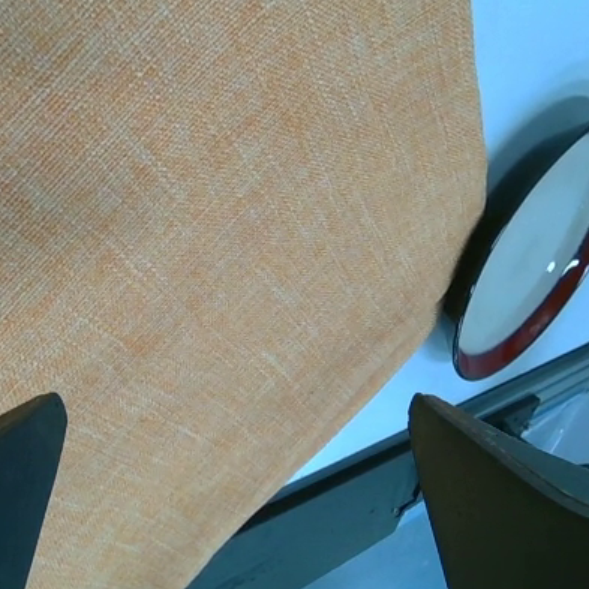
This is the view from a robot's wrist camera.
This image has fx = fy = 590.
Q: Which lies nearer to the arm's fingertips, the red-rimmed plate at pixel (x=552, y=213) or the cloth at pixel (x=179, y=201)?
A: cloth
